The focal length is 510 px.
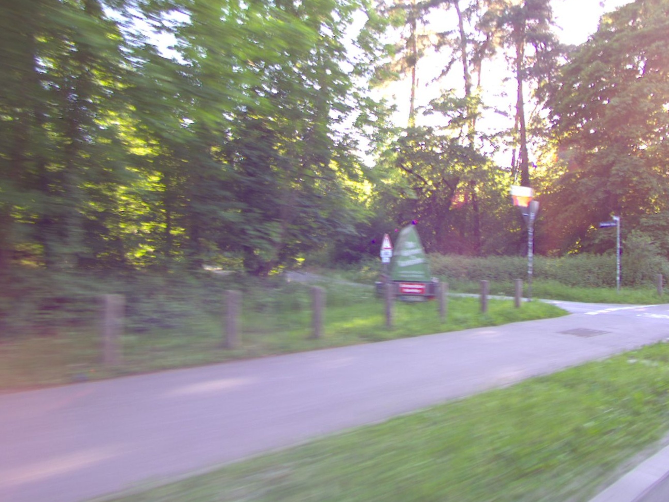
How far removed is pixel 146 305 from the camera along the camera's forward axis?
7.79 metres

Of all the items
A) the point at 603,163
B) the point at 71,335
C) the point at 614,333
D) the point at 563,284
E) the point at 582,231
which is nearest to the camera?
the point at 71,335

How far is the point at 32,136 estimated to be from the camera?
10.6 meters

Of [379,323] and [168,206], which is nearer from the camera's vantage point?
[379,323]

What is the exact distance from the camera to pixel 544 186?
38.5 m

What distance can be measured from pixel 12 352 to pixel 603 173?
27.7 m

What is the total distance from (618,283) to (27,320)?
68.6 ft

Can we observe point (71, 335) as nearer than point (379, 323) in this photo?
Yes

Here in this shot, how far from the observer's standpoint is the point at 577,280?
21.3 meters

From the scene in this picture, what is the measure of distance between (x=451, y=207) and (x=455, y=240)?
12.8ft

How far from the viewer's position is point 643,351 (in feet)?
27.7

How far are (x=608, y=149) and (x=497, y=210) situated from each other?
15.2 m

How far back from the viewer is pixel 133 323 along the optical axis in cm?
743

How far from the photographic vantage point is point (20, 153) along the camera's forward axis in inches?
392

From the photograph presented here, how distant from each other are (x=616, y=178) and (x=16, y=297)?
28.0 metres

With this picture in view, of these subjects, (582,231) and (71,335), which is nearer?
(71,335)

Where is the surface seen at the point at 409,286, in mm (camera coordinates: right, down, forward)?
(1911, 875, 13257)

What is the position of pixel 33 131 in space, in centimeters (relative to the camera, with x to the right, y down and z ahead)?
(-588, -224, 997)

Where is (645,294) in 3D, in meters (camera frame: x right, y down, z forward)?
(10.90, 1.48, 18.28)

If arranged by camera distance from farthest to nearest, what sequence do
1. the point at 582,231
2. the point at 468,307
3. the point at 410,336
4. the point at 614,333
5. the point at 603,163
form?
the point at 582,231 → the point at 603,163 → the point at 468,307 → the point at 614,333 → the point at 410,336

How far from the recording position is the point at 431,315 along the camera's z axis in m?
10.7

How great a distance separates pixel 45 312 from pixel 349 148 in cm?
785

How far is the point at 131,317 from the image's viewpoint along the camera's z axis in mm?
7592
